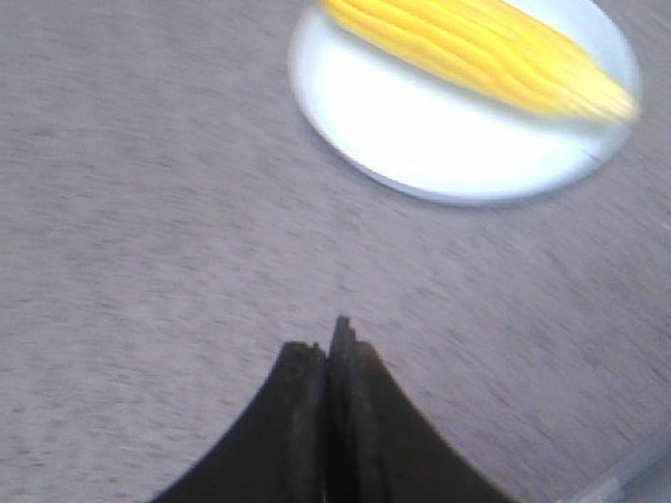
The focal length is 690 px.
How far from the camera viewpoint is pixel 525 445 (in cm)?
28.8

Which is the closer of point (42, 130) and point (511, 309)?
point (511, 309)

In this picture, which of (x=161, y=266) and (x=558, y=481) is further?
(x=161, y=266)

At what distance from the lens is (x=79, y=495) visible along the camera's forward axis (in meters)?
0.285

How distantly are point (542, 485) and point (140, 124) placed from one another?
0.281 metres

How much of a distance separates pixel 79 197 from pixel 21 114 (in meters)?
0.078

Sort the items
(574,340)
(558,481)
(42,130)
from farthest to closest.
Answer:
(42,130), (574,340), (558,481)

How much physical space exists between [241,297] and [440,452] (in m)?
0.253

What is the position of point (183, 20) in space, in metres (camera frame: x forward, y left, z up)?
(0.445, 0.098, 0.150)

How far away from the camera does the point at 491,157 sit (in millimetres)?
367

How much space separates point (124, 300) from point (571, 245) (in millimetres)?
218

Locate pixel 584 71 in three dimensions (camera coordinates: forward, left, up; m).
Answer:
(0.344, -0.124, 0.090)

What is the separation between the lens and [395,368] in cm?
30.9

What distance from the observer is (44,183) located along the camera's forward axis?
0.376 metres

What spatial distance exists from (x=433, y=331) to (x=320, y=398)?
8.61 inches

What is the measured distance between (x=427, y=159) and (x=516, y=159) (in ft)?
0.152

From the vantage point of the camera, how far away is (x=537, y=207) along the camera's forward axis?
13.85 inches

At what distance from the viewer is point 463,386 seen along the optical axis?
0.993 feet

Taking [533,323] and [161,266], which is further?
[161,266]

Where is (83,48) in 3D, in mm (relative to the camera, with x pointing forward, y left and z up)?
(434, 159, 128)

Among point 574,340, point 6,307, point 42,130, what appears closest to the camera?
point 574,340

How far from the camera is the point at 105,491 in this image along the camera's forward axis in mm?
285

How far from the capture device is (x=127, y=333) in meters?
0.324
